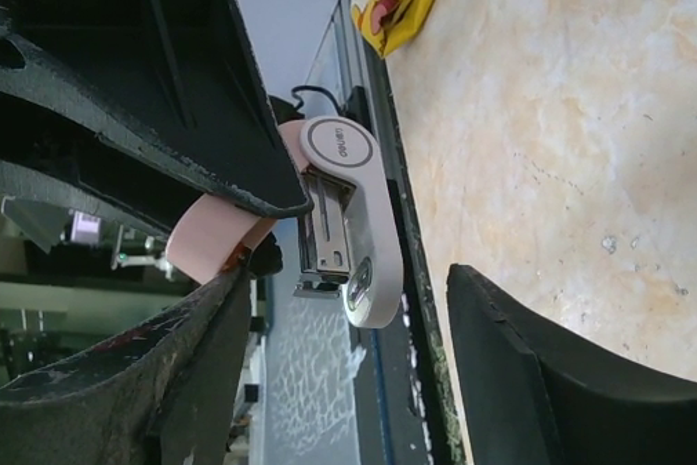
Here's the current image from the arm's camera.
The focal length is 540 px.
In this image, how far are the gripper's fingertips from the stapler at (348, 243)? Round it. 0.01 m
